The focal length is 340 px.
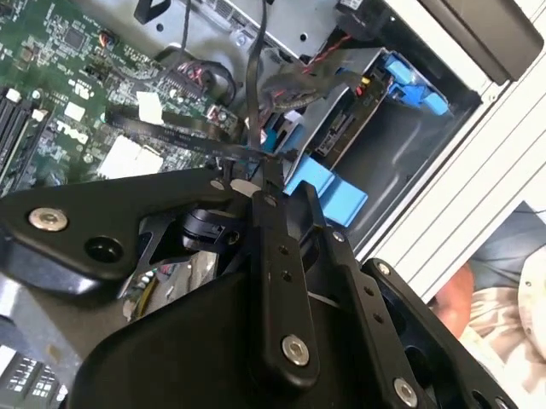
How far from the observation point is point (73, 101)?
0.927ft

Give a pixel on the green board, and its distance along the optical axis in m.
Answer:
[77, 77], 0.276 m

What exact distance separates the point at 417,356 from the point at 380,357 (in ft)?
0.105

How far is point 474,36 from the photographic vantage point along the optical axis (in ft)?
0.576

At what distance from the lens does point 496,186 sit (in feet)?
1.419

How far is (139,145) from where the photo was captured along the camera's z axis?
11.95 inches

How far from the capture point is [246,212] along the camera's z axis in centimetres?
11.2

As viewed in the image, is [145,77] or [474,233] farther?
[474,233]

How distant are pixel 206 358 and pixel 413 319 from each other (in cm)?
6.4

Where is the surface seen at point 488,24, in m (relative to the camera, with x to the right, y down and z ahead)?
(0.113, -0.094, 0.175)

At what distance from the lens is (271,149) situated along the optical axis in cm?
25.0

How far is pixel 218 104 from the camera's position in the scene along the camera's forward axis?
307 millimetres

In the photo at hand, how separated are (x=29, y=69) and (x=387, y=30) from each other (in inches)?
10.70

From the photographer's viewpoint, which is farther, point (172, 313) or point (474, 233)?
point (474, 233)

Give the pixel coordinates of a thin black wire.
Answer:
(192, 138)

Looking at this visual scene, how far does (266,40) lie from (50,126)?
0.198 m

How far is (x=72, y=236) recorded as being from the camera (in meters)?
0.066

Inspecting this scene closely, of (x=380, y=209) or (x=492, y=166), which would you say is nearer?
(x=380, y=209)

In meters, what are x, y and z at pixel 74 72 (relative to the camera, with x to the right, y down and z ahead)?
(-0.163, -0.108, 0.275)
